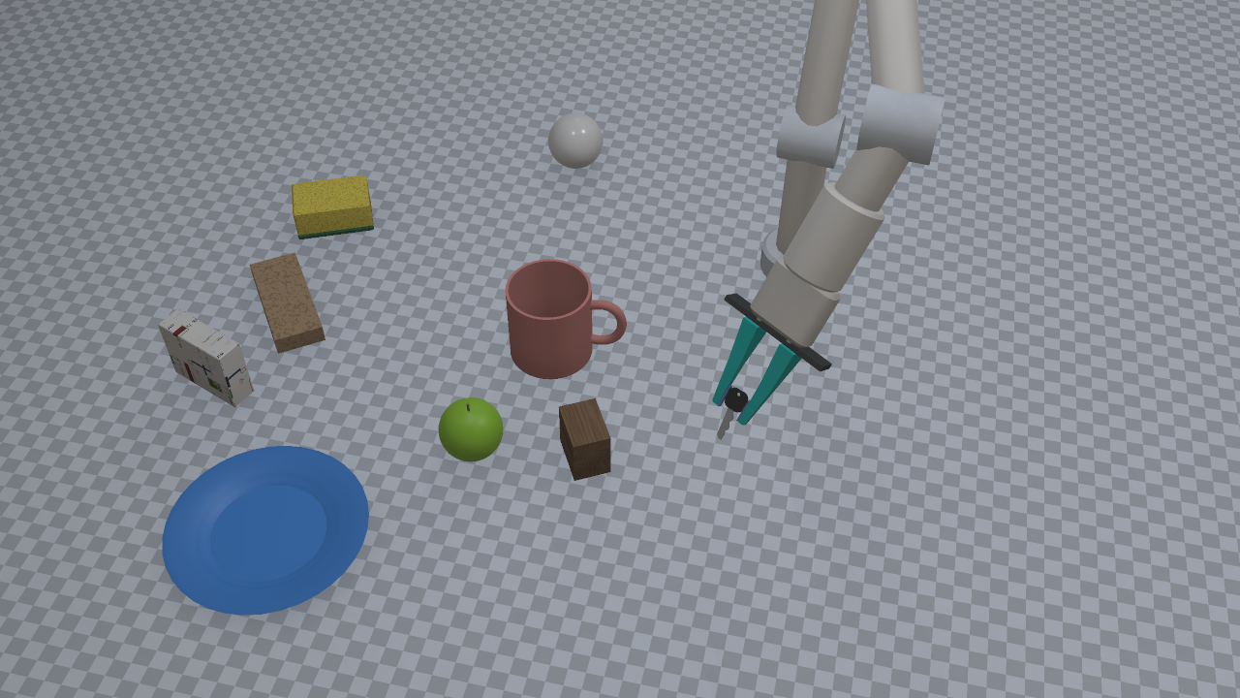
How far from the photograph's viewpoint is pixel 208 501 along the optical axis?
46.95 inches

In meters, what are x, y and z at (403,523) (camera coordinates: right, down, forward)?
(-0.205, 0.165, 1.190)

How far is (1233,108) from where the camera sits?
163.7 centimetres

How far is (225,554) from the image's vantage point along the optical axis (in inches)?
45.68

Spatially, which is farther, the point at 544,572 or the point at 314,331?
the point at 314,331

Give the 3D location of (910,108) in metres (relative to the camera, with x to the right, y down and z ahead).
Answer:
(0.230, -0.191, 0.995)

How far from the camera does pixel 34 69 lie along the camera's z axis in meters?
1.679

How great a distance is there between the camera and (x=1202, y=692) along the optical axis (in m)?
1.076

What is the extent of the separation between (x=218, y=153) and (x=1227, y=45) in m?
1.361

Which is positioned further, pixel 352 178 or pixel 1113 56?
pixel 1113 56

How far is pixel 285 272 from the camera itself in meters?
1.387

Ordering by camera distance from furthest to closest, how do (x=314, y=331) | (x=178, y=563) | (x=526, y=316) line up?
(x=314, y=331) > (x=526, y=316) > (x=178, y=563)

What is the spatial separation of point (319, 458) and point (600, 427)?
0.909ft

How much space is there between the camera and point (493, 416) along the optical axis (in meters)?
1.214

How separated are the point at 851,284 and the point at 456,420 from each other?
19.13 inches

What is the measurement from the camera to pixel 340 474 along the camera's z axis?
1212 millimetres

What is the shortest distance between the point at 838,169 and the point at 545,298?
437 millimetres

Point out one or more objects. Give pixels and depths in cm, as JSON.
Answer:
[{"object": "box", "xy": [206, 357], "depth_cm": 124.3}, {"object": "key", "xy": [732, 406], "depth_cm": 113.2}]
